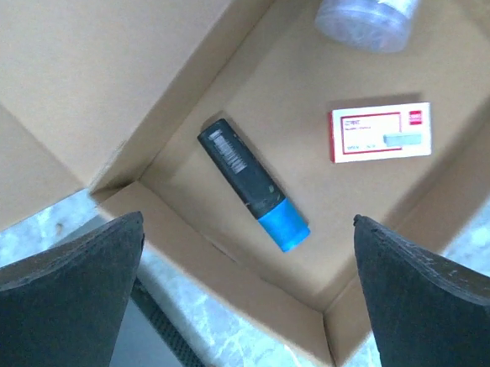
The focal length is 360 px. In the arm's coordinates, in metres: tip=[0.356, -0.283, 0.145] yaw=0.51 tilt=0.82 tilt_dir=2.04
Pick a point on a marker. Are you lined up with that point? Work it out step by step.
Marker: pixel (266, 201)
Spot straight below the gripper: (247, 192)
Offset right in the picture ≈ 0.014 m
Offset up in the picture ≈ -0.007 m
Picture right, in the arm's axes = (cos(yaw), sin(yaw)) = (cos(0.51), sin(0.51)) = (0.873, 0.488)
Picture up, in the arm's axes = (-sin(yaw), cos(yaw)) = (-0.488, 0.873)
Move = offset right * picture right + offset up * picture up = 0.014 * (0.873, 0.488) + (-0.007) * (-0.488, 0.873) = (0.016, 0.001) m
Goal = tip + move = (0.356, -0.283) + (0.016, 0.001) = (0.372, -0.282) m
Distance to move = sqrt(0.016^2 + 0.001^2) = 0.016 m
Lined up (within 0.02 m)? 0.016 < 0.02, so yes
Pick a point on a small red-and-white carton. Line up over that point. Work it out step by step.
Small red-and-white carton: pixel (375, 132)
Spot straight below the gripper: (247, 192)
Offset right in the picture ≈ 0.089 m
Offset up in the picture ≈ 0.043 m
Picture right, in the arm's axes = (cos(yaw), sin(yaw)) = (cos(0.51), sin(0.51)) = (0.873, 0.488)
Picture up, in the arm's axes = (-sin(yaw), cos(yaw)) = (-0.488, 0.873)
Move = offset right * picture right + offset up * picture up = 0.089 * (0.873, 0.488) + 0.043 * (-0.488, 0.873) = (0.057, 0.081) m
Goal = tip + move = (0.356, -0.283) + (0.057, 0.081) = (0.413, -0.202) m
Distance to move = sqrt(0.057^2 + 0.081^2) = 0.099 m
Lined up already (within 0.02 m)? 0.099 >= 0.02, so no
